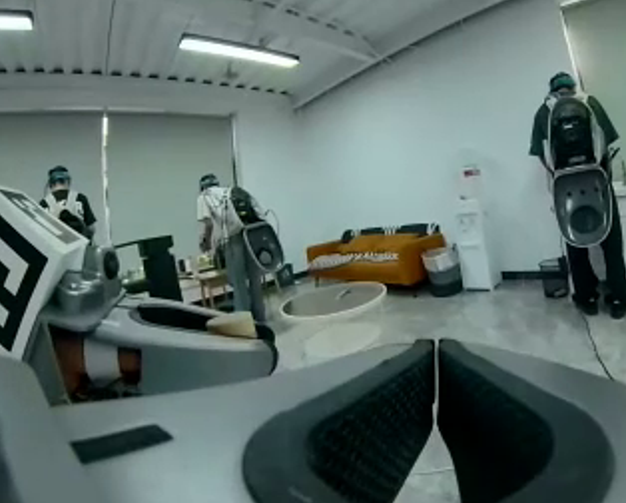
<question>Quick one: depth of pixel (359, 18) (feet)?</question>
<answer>8.5 feet</answer>
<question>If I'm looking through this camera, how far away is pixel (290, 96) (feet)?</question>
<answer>15.7 feet</answer>
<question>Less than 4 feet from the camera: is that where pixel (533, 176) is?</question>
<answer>no</answer>
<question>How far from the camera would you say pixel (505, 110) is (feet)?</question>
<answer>7.1 feet</answer>
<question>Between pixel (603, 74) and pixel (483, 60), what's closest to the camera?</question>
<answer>pixel (603, 74)</answer>
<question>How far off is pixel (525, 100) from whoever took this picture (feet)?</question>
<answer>6.5 feet</answer>
